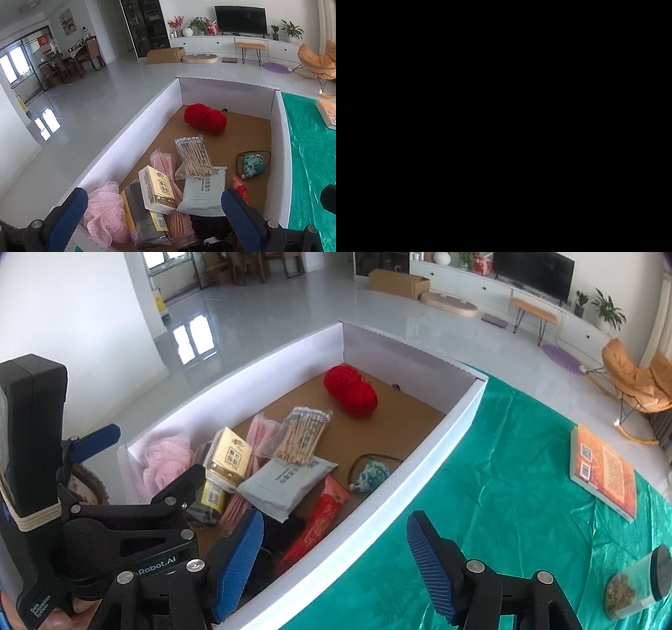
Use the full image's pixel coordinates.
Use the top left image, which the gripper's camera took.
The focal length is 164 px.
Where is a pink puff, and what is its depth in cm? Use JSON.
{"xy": [105, 215], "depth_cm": 21.3}
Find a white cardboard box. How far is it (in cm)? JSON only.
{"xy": [281, 146], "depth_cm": 20.7}
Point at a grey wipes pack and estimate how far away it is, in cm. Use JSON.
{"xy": [203, 191], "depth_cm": 24.6}
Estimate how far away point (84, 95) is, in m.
2.512
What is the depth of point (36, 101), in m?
3.548
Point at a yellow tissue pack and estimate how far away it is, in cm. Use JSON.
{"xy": [156, 188], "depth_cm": 23.5}
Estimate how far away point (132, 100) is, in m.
1.914
